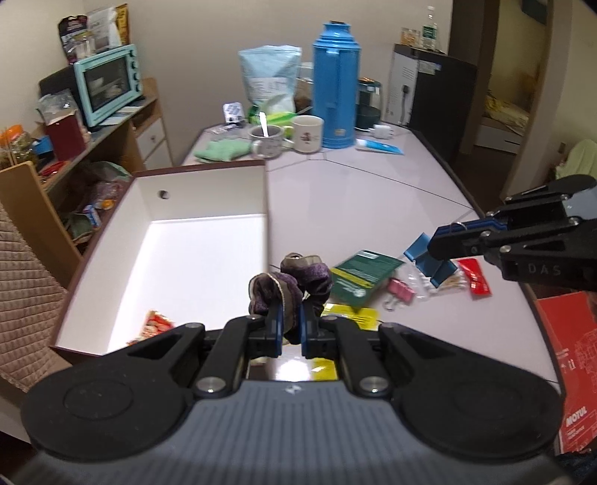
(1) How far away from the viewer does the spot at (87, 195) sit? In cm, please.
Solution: about 95.4 centimetres
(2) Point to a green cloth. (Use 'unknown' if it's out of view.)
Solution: (222, 151)
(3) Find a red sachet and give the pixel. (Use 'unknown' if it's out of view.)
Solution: (476, 276)
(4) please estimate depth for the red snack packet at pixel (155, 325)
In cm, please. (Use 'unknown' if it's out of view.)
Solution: about 33.0 centimetres
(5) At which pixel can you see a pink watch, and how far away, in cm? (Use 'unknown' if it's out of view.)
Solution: unknown
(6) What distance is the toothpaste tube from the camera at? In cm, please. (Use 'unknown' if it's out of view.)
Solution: about 71.7 centimetres
